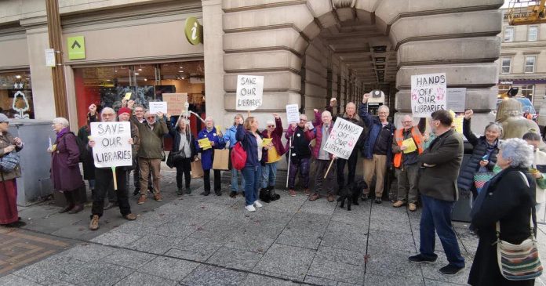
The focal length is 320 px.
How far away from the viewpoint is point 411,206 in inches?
247

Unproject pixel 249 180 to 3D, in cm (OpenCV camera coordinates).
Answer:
(-46, 75, 632)

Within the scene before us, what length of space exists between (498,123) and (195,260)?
5.50 m

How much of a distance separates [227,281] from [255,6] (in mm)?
7028

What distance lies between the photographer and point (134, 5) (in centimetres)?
1005

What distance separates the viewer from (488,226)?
9.34 ft

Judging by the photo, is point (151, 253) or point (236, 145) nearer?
point (151, 253)

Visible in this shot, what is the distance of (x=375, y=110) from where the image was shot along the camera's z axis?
23109 mm

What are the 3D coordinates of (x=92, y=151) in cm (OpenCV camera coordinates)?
(-332, 16, 582)

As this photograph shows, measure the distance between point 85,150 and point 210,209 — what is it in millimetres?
2710

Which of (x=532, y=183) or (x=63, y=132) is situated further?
(x=63, y=132)

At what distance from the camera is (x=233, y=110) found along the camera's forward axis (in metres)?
9.05

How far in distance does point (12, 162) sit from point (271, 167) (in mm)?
4787

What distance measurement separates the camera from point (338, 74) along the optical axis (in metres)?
16.7

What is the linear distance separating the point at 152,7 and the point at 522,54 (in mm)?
55188

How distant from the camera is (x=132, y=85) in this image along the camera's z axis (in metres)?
11.4

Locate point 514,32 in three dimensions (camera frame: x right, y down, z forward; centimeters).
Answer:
(3583, -1643, 4712)

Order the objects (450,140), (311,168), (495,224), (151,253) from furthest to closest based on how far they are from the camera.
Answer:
(311,168)
(151,253)
(450,140)
(495,224)

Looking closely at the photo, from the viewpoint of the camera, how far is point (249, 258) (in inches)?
170

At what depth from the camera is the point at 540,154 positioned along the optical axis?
15.0ft

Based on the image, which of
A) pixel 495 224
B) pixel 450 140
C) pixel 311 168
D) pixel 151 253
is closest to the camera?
pixel 495 224

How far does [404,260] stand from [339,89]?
44.8 feet

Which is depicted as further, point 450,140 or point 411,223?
point 411,223
